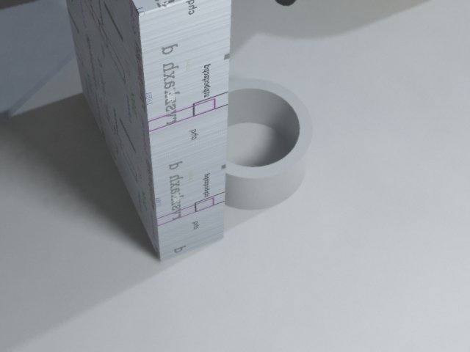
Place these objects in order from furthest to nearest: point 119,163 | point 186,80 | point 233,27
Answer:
1. point 233,27
2. point 119,163
3. point 186,80

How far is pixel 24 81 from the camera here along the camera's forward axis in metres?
0.80

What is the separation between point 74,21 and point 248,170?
174mm

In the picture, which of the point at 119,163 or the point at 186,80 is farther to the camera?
the point at 119,163

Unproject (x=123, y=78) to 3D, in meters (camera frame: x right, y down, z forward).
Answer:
(-0.071, -0.062, 0.594)

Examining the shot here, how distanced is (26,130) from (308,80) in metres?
0.25

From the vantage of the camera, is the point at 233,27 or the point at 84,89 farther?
the point at 233,27

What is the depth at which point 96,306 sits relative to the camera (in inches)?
27.62

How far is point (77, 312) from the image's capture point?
0.70 m

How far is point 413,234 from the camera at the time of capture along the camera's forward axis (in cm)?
74.2

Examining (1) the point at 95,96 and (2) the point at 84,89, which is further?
(2) the point at 84,89

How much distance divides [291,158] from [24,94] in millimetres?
241

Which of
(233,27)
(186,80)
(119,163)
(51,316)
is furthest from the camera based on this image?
(233,27)

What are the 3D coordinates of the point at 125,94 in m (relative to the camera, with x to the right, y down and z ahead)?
(-0.071, -0.053, 0.605)

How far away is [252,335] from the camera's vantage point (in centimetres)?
69.3

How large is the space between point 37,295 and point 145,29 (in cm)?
28.7

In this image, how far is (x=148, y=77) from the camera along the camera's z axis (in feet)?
1.74

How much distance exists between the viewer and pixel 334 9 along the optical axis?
868mm

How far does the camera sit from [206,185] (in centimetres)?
65.6

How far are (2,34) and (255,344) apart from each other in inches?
14.22

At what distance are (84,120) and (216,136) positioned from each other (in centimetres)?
21.7

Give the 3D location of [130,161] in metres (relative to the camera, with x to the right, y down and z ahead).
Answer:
(-0.077, -0.011, 0.689)

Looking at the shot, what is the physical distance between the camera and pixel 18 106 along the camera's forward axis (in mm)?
796
